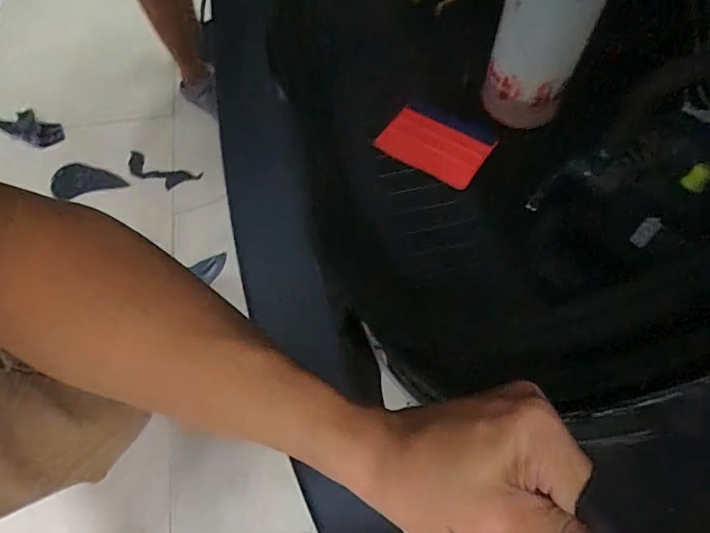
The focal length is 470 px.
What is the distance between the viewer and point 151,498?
1023mm

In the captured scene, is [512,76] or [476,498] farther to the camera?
[512,76]

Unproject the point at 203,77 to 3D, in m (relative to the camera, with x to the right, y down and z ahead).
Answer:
(-0.455, -0.578, 1.481)

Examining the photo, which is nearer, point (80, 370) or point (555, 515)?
point (555, 515)

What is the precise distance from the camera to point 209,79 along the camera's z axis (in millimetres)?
1457

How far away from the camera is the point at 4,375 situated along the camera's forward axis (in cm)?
46.5

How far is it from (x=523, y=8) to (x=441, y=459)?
0.374 m

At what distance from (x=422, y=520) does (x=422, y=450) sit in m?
0.027

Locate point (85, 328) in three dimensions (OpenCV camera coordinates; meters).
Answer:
(-0.127, 0.030, 0.237)

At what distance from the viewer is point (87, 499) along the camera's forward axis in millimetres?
998

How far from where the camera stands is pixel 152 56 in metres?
1.487

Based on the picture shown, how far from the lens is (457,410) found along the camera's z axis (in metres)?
0.198

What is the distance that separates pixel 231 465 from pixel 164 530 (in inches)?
6.65

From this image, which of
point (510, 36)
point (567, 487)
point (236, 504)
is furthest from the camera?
point (236, 504)

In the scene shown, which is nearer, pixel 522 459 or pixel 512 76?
pixel 522 459

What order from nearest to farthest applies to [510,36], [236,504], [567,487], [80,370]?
[567,487] < [80,370] < [510,36] < [236,504]

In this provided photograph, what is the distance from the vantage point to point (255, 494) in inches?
40.13

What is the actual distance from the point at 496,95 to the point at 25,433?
570 millimetres

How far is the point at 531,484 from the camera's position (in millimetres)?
181

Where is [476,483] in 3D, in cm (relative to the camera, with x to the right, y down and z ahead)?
(4.8, 8.4, 17.8)

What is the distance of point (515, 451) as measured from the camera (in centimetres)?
17.6

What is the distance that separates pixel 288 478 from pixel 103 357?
0.869 metres

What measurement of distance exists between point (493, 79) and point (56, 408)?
55.2 cm
